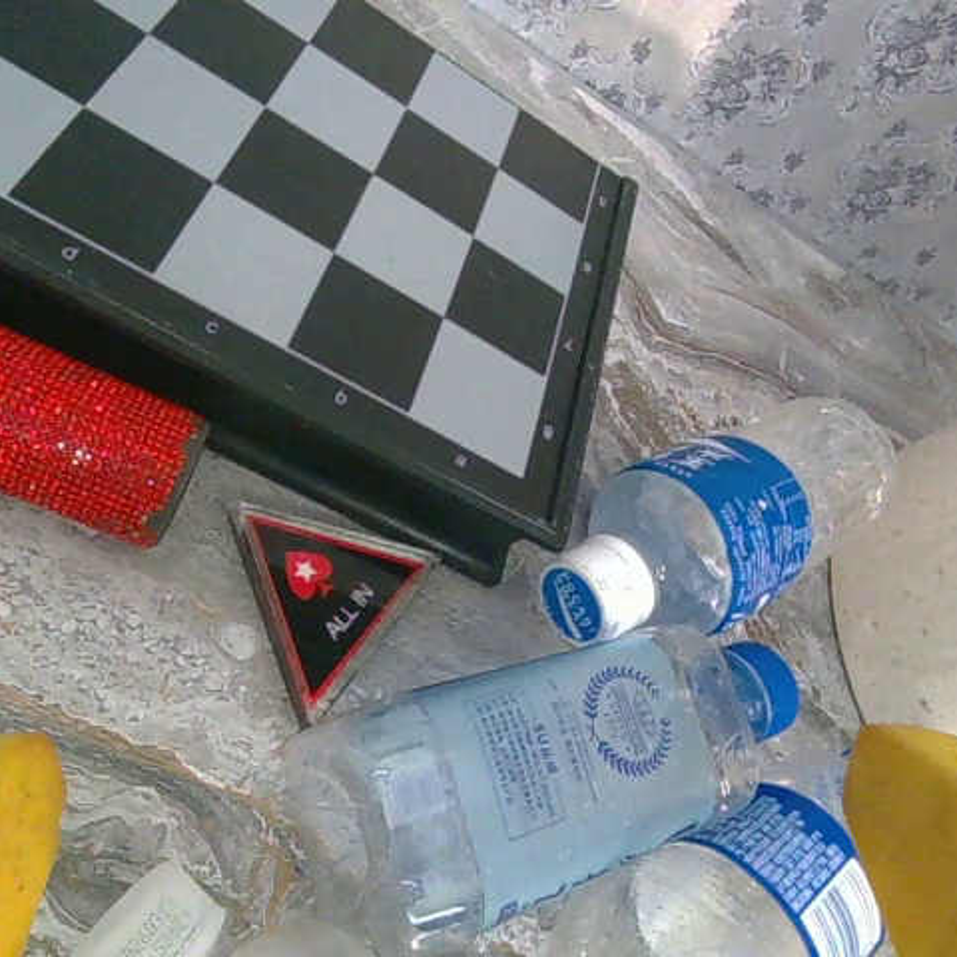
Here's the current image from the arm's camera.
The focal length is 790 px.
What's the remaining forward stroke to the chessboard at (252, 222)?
17.0 cm
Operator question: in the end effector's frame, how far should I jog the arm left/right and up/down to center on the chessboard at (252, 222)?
Left: 5.8 cm, up: 4.1 cm
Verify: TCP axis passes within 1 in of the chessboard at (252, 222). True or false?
False
